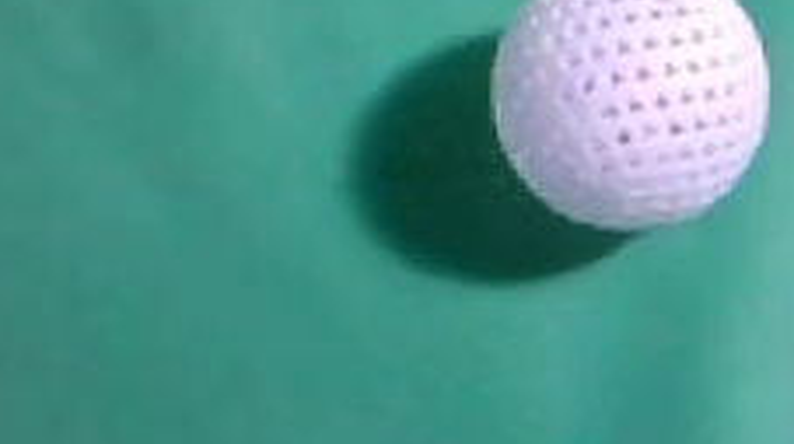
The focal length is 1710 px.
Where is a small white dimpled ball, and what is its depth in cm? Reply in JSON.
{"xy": [627, 71], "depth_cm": 22.8}
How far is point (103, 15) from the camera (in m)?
0.28
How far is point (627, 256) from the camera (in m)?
0.27
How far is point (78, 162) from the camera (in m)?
0.27
